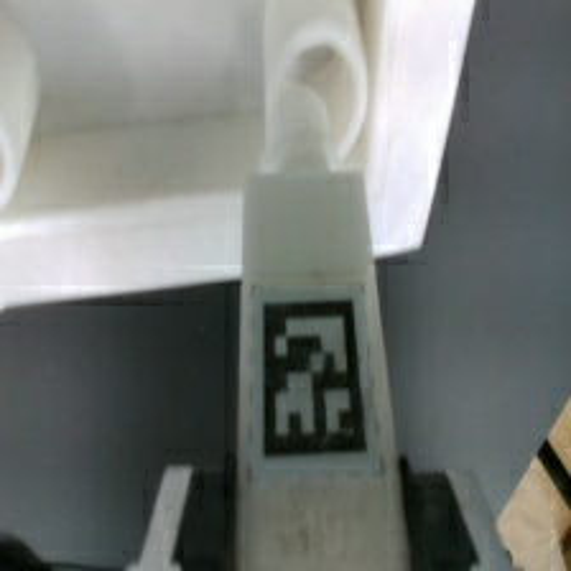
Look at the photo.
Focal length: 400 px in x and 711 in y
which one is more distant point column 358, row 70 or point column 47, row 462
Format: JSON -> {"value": "point column 47, row 462"}
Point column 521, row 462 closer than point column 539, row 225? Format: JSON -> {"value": false}
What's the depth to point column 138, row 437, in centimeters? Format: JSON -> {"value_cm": 27.8}
